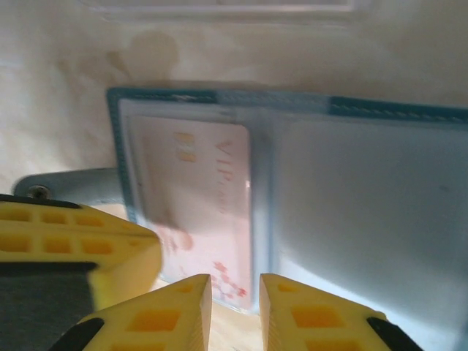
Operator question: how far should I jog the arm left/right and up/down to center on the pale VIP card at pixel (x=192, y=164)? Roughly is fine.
left by 2 cm, up by 3 cm
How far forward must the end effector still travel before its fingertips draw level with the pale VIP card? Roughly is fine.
4 cm
